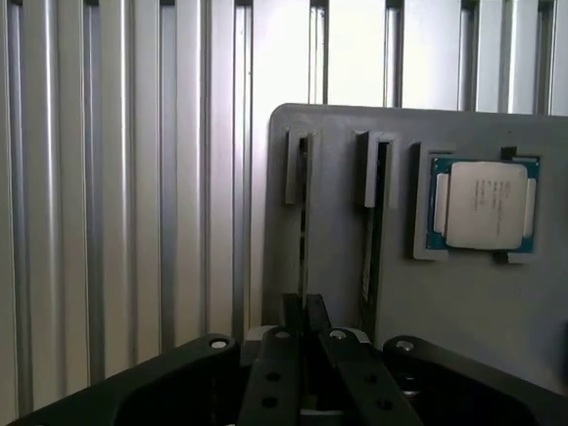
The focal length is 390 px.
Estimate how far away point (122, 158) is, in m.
0.20
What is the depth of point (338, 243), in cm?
19.9
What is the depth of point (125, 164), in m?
0.20
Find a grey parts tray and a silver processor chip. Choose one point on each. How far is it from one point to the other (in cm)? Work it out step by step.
Grey parts tray: pixel (350, 178), depth ~ 19.8 cm
Silver processor chip: pixel (484, 193), depth ~ 18.4 cm
Gap across the image ~ 6.2 cm
Depth gap = 19.8 - 18.4 = 1.4 cm
Distance = sqrt(gap across the image**2 + depth gap**2) = sqrt(6.2**2 + 1.4**2) = 6.4 cm
